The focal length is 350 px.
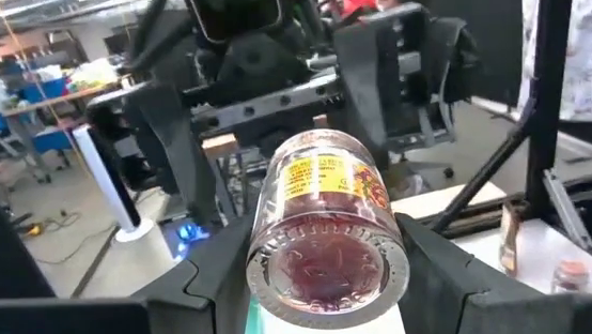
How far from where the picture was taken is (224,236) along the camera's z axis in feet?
0.286

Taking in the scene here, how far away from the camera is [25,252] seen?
5.170 feet

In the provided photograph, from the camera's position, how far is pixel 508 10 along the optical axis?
9.463 feet

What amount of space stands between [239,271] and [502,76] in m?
3.704

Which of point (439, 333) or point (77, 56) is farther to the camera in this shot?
point (77, 56)

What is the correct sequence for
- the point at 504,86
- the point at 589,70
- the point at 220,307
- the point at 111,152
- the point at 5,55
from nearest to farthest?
1. the point at 220,307
2. the point at 111,152
3. the point at 589,70
4. the point at 504,86
5. the point at 5,55

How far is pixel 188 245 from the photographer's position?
1.900m

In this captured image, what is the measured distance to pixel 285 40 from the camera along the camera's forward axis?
0.636ft

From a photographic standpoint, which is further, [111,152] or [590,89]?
[590,89]

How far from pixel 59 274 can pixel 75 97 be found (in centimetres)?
274.4

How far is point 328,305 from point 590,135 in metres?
3.219

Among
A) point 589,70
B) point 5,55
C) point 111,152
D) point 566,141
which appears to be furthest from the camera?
point 5,55

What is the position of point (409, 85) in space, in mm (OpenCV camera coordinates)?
(66, -47, 203)

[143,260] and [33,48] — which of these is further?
[33,48]

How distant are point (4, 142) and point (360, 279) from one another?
235.06 inches

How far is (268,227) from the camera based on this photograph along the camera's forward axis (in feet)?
0.273

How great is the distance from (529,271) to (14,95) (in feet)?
18.872

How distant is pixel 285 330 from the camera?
0.604 meters

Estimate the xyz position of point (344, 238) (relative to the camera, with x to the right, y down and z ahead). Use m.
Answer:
(0.011, 0.017, 0.082)

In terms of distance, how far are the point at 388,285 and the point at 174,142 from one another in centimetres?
12.3

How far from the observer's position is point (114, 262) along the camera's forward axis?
2.527m

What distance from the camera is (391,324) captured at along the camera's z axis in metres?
0.569

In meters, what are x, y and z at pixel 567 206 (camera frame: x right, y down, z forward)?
(0.515, 0.074, 0.662)
